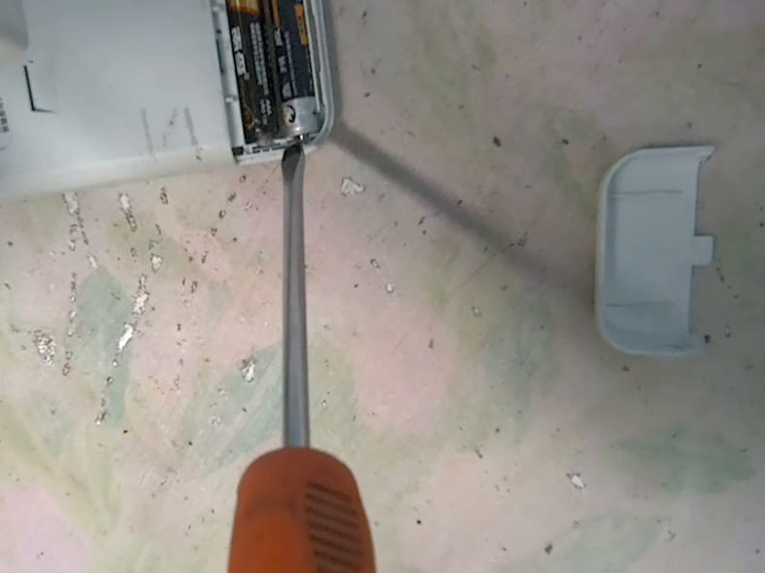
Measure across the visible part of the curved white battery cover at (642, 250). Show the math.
Physical size ≈ 3.3 cm
Edges: (598, 250), (712, 250)
Size in the image = 712 − 598 = 114 px
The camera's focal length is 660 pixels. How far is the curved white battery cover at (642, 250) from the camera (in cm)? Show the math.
Distance from the camera = focal length × physical size ÷ size in the image = 660 × 3.3 ÷ 114 = 19.1 cm
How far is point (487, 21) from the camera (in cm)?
19.3
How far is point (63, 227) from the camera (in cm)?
21.0
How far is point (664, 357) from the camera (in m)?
0.205
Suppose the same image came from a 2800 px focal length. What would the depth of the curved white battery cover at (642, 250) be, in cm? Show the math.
Distance from the camera = focal length × physical size ÷ size in the image = 2800 × 3.3 ÷ 114 = 81.1 cm
